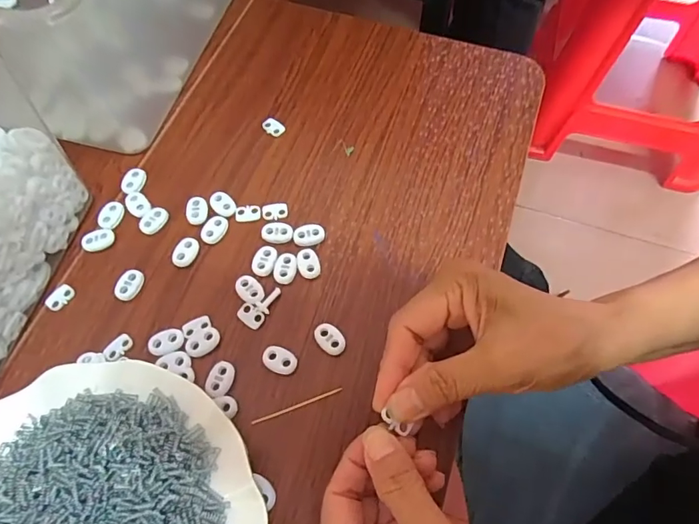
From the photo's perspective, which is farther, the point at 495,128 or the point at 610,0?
the point at 610,0

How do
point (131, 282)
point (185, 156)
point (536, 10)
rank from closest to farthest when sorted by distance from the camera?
point (131, 282), point (185, 156), point (536, 10)

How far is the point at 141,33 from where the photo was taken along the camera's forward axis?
42.6 centimetres

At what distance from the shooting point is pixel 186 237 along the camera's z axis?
0.339m

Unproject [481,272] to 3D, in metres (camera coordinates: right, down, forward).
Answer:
(0.067, 0.005, 0.240)

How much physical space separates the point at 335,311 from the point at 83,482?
17.2cm

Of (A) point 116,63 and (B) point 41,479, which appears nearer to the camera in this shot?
(B) point 41,479

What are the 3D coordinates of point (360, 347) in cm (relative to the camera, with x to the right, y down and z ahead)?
(0.7, 5.6, 30.8)

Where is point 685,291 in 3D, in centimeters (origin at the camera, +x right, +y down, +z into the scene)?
(19.4, 1.7, 27.0)

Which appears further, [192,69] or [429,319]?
[192,69]

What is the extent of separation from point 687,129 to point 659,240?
0.212 m

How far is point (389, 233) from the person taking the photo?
0.347 metres

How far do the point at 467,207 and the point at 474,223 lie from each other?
0.016 m

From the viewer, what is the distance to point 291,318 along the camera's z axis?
316mm

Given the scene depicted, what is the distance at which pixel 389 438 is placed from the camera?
23.2 cm

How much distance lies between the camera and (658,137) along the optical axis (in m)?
0.883

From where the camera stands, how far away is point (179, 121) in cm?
39.6

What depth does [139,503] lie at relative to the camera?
253 mm

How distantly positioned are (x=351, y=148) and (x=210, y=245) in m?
0.136

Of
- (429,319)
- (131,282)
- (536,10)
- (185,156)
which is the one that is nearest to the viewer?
(429,319)

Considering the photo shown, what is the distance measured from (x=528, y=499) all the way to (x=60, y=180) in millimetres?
433

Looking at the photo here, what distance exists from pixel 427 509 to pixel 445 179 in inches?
9.54

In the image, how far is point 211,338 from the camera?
1.014 ft
